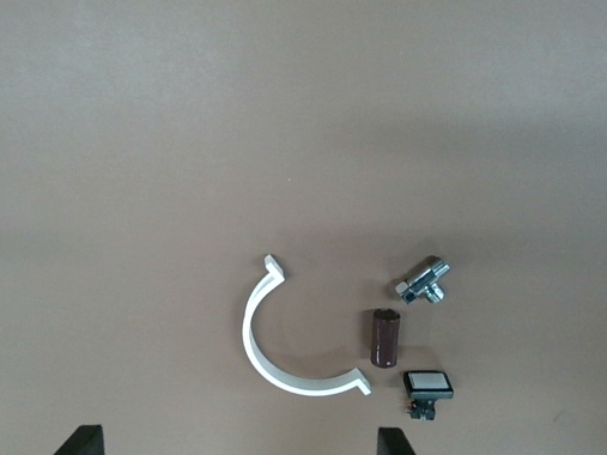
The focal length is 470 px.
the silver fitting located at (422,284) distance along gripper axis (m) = 0.33
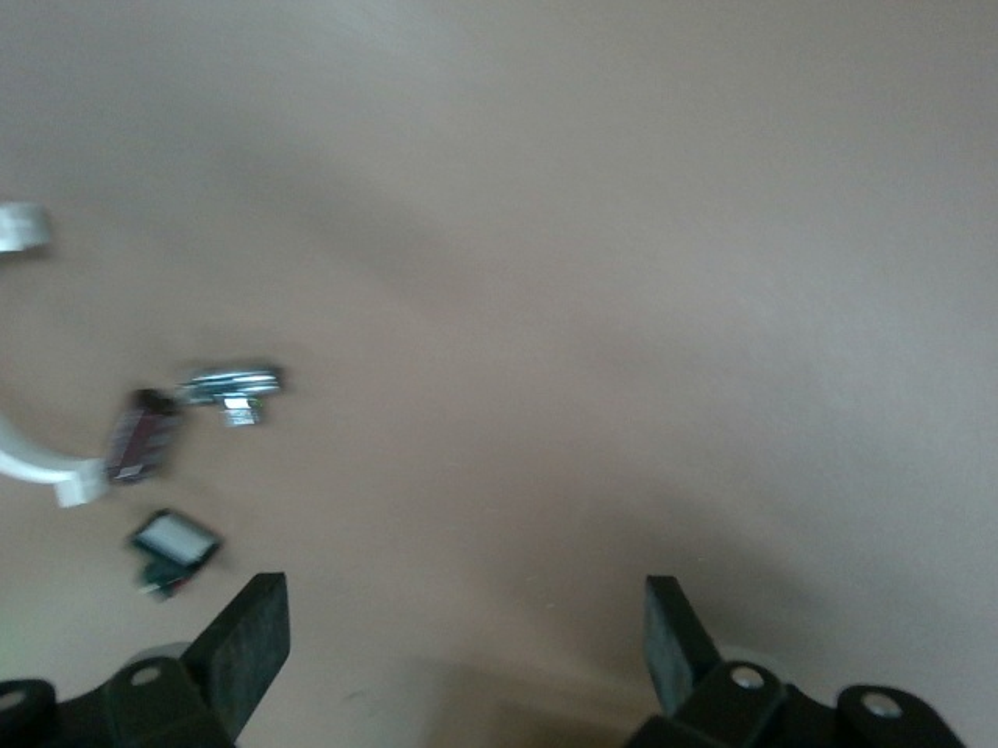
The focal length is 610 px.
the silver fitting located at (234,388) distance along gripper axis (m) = 0.22
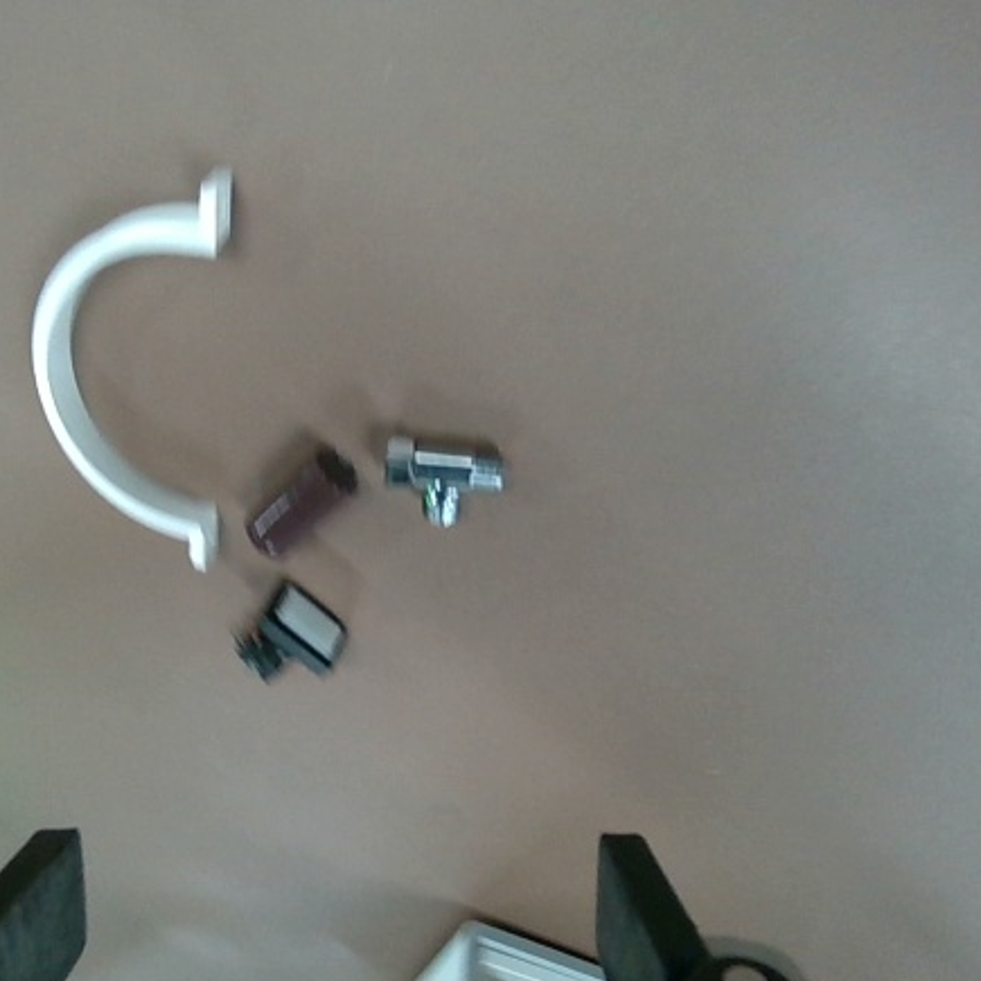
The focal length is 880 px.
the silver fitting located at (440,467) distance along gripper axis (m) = 0.27
